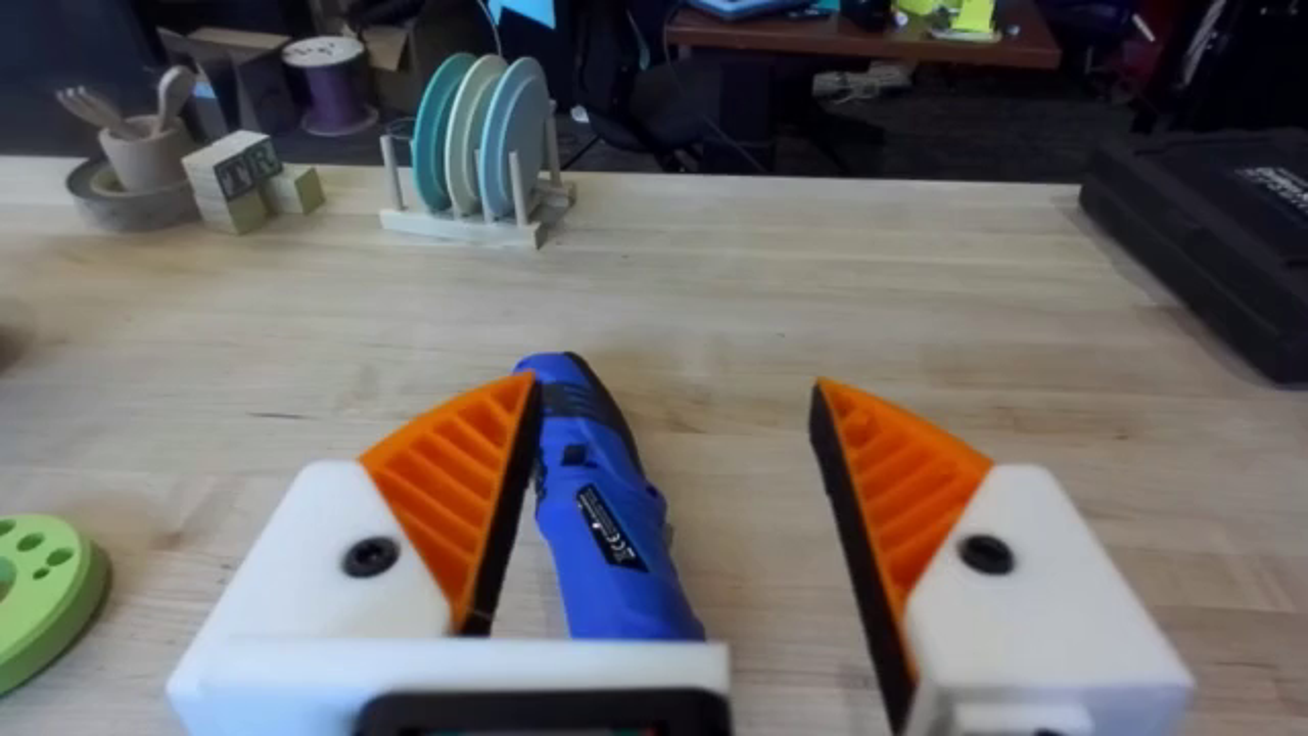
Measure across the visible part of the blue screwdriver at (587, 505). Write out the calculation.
Physical size: about 5.3 cm
Edge pixels: (535, 521), (653, 486)
Apparent size = sqrt((653 - 535)^2 + (521 - 486)^2) = 123 px
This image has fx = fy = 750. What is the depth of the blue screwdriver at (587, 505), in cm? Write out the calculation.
Distance from the camera = focal length * physical size / apparent size = 750 * 5.3 / 123 = 32.3 cm
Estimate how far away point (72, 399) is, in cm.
41.6
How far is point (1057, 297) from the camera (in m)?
0.488
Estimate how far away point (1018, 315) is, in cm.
47.5
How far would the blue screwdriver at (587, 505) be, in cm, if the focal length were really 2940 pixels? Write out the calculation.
Distance from the camera = focal length * physical size / apparent size = 2940 * 5.3 / 123 = 126.7 cm
